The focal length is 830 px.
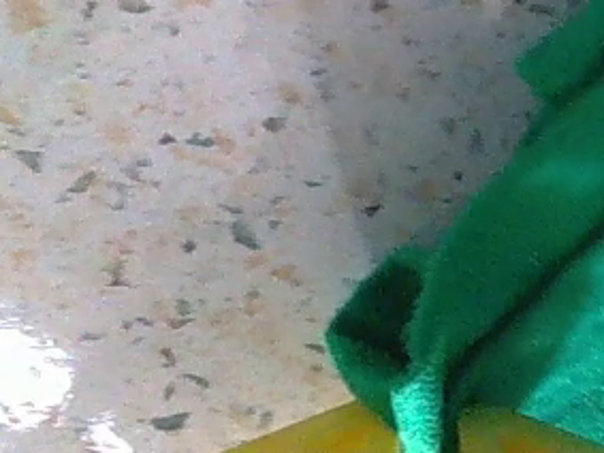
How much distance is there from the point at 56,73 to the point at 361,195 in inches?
1.52

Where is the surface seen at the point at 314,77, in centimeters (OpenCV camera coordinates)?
(0.2, -1.8, 9.8)

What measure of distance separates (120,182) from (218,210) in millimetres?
12

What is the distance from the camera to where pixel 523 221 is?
0.296 ft

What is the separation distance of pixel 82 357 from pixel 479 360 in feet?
0.16

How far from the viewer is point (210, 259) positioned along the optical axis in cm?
10.5

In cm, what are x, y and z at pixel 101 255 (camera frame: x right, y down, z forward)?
(-2.4, 0.3, 10.5)

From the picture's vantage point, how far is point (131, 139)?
102 millimetres

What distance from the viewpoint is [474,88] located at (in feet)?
0.32

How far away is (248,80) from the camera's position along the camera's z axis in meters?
0.10

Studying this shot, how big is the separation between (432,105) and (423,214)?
1.3cm

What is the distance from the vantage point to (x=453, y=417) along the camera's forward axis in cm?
8.7

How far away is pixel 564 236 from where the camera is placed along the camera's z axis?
9.2 centimetres

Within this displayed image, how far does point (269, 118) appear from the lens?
10.0 centimetres

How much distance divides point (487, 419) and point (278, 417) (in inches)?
1.32

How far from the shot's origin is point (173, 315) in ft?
0.35

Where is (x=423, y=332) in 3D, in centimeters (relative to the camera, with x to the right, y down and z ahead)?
(1.3, 1.1, 8.8)

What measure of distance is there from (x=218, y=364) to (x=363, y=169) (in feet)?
0.10
